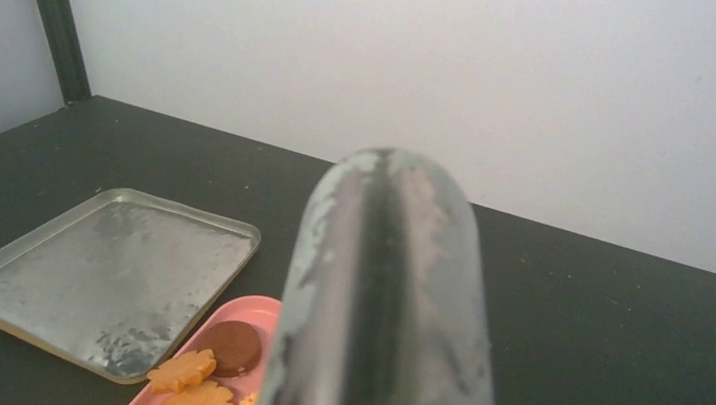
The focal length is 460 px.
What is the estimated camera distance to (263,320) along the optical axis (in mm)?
366

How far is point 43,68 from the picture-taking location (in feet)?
2.214

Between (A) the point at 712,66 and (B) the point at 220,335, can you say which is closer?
(B) the point at 220,335

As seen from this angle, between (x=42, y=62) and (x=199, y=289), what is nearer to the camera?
(x=199, y=289)

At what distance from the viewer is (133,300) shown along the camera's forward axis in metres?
0.367

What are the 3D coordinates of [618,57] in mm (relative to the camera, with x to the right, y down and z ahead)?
(258, -144, 454)

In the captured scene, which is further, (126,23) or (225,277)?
(126,23)

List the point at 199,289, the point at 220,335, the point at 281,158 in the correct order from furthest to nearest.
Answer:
1. the point at 281,158
2. the point at 199,289
3. the point at 220,335

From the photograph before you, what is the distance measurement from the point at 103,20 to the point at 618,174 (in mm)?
704

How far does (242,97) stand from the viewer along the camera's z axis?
0.634 meters

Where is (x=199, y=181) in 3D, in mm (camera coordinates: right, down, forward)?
(-184, -24, 532)

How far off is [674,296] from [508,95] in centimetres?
27.0

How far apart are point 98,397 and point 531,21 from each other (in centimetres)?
49.9

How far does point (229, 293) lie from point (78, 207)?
18.7 centimetres

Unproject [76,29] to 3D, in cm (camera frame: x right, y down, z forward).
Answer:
(-41.4, -25.5, 67.7)

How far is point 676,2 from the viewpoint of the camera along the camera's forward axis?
1.369 feet

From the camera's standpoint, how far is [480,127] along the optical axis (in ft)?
1.763

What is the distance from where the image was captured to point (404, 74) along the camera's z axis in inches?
21.20

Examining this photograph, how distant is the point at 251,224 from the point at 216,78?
26.3 cm

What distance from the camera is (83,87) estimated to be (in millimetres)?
717

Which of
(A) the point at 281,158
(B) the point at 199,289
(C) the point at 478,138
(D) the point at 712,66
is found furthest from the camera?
(A) the point at 281,158

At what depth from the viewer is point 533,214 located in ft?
1.858

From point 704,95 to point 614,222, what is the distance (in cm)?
16.1
